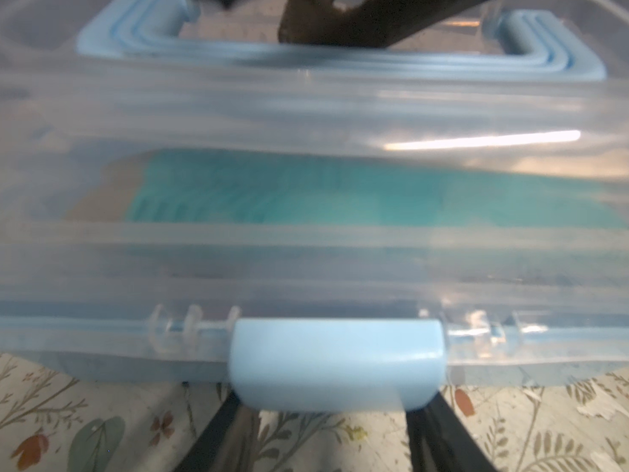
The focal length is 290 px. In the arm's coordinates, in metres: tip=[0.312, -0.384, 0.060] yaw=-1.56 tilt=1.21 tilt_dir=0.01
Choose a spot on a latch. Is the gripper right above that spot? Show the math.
Latch: pixel (336, 363)
Spot straight below the gripper: (330, 386)
Gap right in the picture ≈ 0.000 m
Gap up in the picture ≈ -0.005 m (measured parallel to the ground, though from here the point appears above the landing spot)
Picture right, in the arm's axes = (cos(yaw), sin(yaw)) = (cos(-1.56), sin(-1.56)) = (0.011, -1.000)
Picture up, in the arm's axes = (-sin(yaw), cos(yaw)) = (1.000, 0.011)
Move = gap right × picture right + gap up × picture up = 0.000 × (0.011, -1.000) + (-0.005) × (1.000, 0.011) = (-0.005, 0.000) m
Target = tip + move = (0.312, -0.384) + (-0.005, 0.000) = (0.307, -0.384) m
Distance to move = √((-0.005)² + 0.000²) = 0.005 m
Lined up (within 0.02 m)? 0.005 < 0.02, so yes
